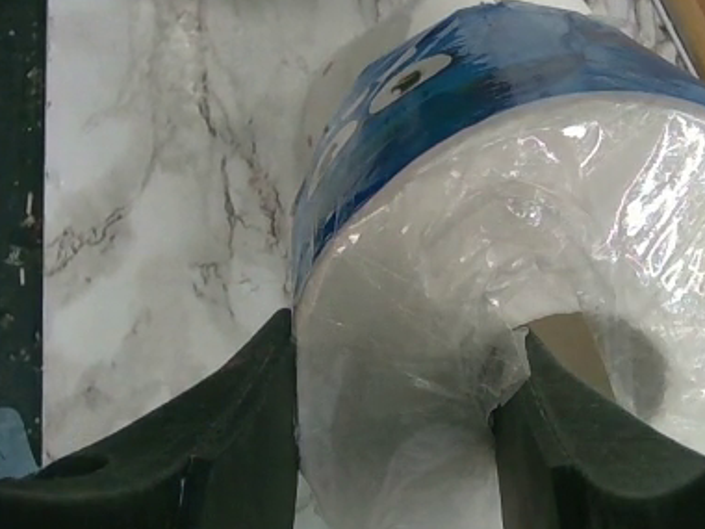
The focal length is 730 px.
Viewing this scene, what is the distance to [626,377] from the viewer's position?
4.96 inches

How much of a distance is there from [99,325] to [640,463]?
0.977 ft

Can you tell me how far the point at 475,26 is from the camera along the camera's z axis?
0.517ft

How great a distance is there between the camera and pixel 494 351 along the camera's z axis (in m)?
0.117

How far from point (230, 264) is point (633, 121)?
269 millimetres

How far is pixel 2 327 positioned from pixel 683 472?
315 millimetres

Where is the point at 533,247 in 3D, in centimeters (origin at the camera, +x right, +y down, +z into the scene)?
(2.9, -0.3, 11.3)

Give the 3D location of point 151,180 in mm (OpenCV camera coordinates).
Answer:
(-91, -38, 341)

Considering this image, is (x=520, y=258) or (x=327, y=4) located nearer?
(x=520, y=258)

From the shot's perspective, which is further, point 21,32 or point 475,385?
point 21,32

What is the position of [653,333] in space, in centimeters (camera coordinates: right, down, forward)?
(5.2, 1.2, 12.0)

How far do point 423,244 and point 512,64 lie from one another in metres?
0.039

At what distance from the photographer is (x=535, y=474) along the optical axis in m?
0.075

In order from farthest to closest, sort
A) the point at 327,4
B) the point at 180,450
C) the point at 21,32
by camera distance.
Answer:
the point at 327,4 → the point at 21,32 → the point at 180,450

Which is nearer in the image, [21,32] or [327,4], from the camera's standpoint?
[21,32]

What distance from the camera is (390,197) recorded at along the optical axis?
11.2 cm

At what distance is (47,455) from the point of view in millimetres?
326

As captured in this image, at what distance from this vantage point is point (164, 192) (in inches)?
13.52

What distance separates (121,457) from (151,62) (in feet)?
0.958

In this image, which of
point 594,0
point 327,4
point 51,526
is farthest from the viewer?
point 594,0

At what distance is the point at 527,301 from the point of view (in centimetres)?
11.6

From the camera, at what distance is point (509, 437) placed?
0.098 m

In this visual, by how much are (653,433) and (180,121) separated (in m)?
0.301
